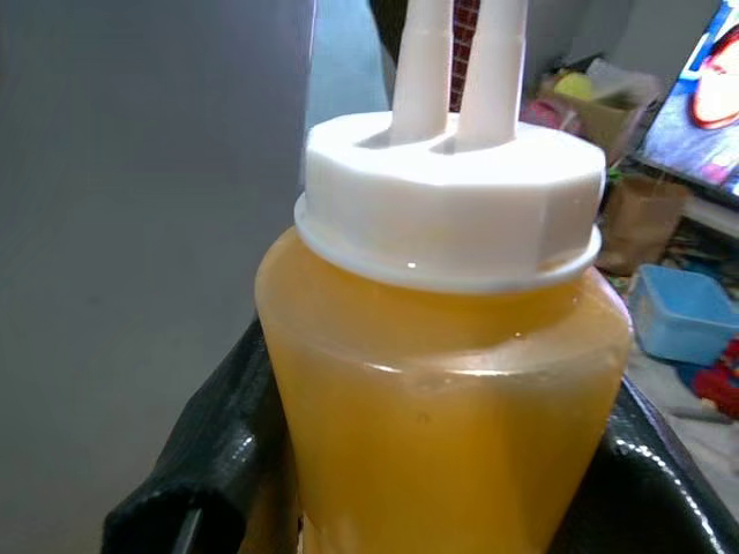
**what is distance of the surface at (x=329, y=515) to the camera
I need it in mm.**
64 millimeters

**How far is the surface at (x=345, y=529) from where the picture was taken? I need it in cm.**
6.3 centimeters

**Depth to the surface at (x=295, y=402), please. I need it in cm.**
6.0 centimeters

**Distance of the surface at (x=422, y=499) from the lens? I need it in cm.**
5.8 centimeters

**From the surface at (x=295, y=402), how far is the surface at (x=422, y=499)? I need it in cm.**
2.0 centimeters

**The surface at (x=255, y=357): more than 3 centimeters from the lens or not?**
yes

